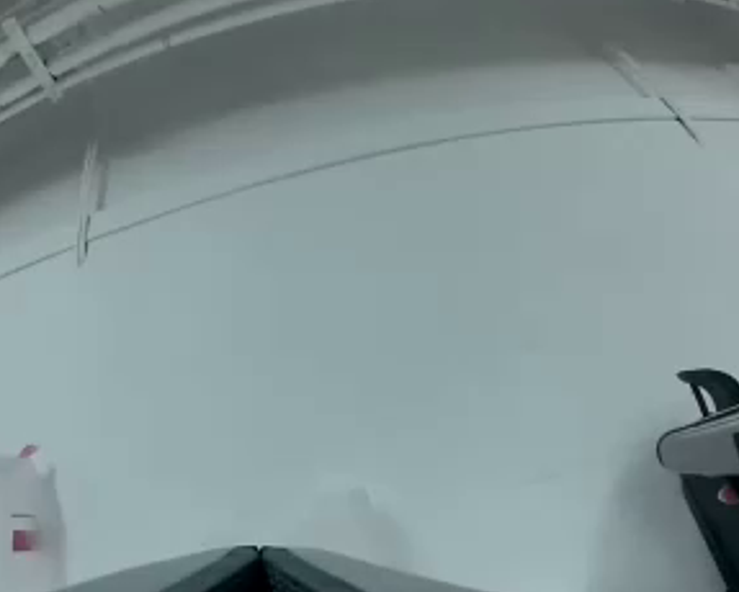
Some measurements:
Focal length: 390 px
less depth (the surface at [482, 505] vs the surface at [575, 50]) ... surface at [482, 505]
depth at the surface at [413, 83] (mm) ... 1654
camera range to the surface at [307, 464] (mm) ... 879
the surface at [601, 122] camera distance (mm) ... 1492
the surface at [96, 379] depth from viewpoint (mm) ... 983
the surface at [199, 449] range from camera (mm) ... 889
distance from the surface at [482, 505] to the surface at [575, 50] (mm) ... 2098
